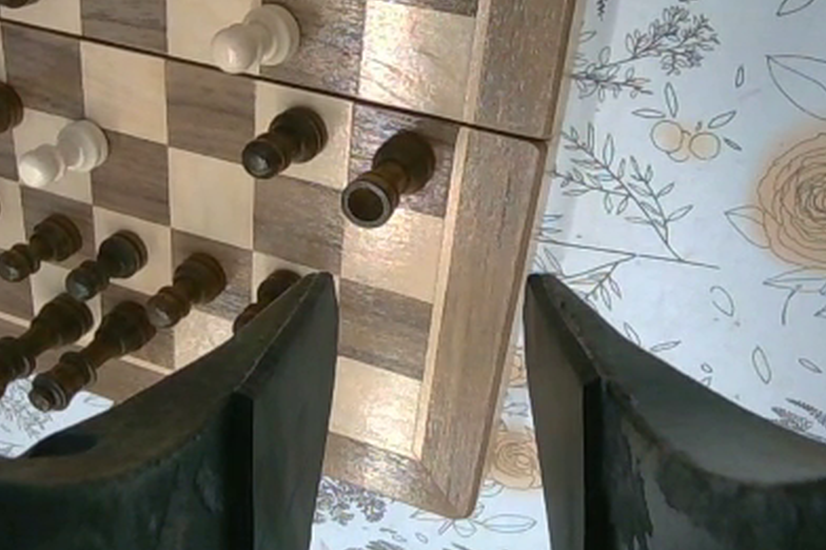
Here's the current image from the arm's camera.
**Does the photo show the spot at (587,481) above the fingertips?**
no

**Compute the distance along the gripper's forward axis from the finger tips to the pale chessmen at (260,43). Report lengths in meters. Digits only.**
0.086

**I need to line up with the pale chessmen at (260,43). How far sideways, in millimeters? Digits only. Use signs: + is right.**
-43

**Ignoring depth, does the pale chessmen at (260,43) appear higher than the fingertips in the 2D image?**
yes

